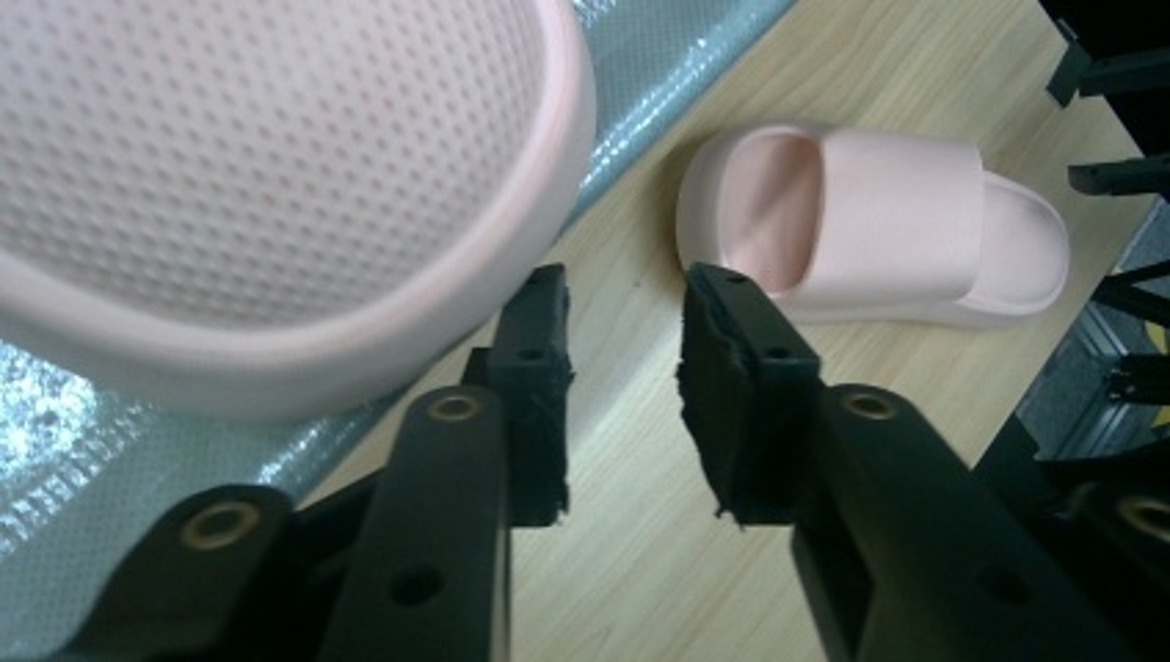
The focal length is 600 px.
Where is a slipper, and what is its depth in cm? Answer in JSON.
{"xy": [862, 219], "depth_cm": 27.2}
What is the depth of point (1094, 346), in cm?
140.2
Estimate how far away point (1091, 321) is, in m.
1.40
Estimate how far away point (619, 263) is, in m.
0.30
